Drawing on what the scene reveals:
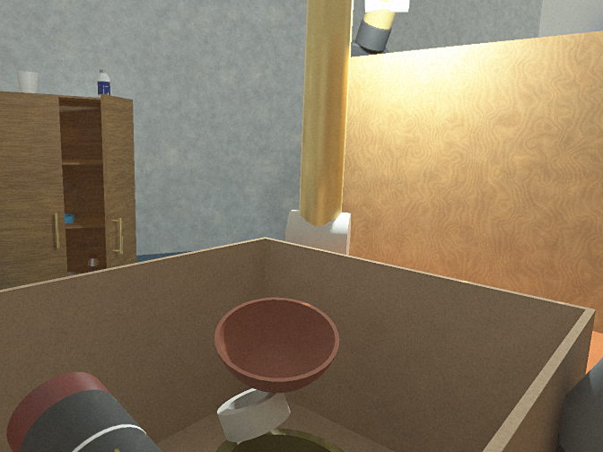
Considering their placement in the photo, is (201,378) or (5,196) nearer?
(201,378)

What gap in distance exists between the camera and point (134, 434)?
195 millimetres

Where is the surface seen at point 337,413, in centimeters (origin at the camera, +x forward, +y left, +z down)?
(46.9, -3.5, 18.2)

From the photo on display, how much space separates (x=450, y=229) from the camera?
88.8 centimetres

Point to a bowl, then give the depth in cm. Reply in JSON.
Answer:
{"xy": [276, 343], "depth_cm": 37.8}

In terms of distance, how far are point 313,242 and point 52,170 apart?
1464 mm

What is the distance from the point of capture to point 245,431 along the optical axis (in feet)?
1.055

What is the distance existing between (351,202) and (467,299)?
2.208ft

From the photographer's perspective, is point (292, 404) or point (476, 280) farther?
point (476, 280)

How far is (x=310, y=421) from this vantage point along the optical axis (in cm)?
47.1

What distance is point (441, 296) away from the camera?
38.7cm

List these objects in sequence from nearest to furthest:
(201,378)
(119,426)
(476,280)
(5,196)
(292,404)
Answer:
(119,426)
(201,378)
(292,404)
(476,280)
(5,196)

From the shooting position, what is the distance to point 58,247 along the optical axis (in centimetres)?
188.1

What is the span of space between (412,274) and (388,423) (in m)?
0.140

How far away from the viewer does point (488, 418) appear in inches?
14.76

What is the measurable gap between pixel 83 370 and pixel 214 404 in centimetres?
15.4

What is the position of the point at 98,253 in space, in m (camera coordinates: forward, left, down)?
(2.174, 0.917, 0.124)

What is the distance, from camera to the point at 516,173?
79.8cm
